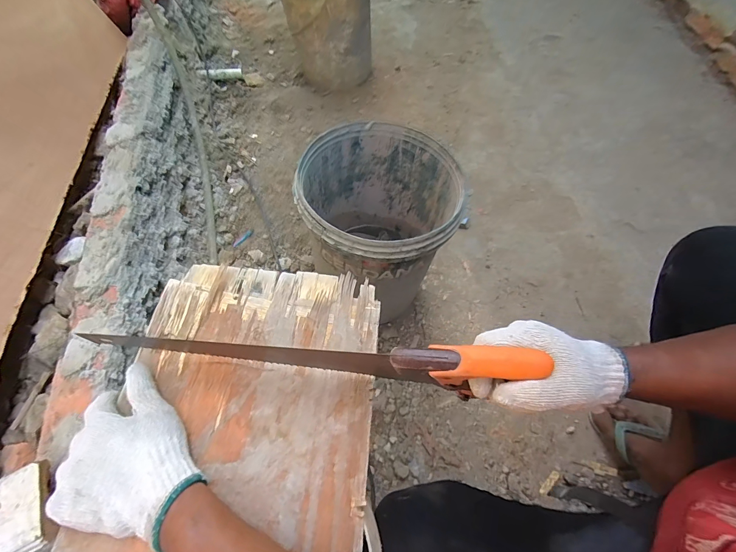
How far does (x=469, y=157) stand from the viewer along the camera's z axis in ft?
3.779

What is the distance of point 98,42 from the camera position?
102.3cm

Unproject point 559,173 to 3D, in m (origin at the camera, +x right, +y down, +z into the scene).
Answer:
(0.580, -0.311, 1.038)

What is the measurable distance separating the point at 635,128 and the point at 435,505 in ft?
3.873

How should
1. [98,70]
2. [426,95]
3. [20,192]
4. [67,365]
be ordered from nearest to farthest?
[67,365], [20,192], [98,70], [426,95]

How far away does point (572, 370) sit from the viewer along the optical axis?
30.1cm

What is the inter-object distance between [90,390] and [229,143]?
872 millimetres

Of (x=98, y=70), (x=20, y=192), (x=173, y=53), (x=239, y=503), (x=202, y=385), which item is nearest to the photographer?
(x=239, y=503)

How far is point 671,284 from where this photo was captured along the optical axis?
0.529 m

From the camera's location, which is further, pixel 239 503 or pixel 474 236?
pixel 474 236

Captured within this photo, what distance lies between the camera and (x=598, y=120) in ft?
3.533

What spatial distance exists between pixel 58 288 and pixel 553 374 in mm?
912

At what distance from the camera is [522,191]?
1.039 metres

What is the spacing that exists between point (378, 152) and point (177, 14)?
1.154 m

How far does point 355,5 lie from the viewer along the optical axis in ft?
3.922

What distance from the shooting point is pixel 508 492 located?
2.318ft

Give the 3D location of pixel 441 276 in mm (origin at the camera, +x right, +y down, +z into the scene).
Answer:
(205, 3, 948)

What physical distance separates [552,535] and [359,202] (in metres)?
0.752

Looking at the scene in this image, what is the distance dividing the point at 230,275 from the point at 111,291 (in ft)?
1.075

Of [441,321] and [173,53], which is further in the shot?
[173,53]

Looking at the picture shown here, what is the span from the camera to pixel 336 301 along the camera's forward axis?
0.483m

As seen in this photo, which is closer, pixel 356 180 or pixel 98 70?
pixel 356 180

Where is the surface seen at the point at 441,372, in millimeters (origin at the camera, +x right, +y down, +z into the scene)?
(68, 90, 316)
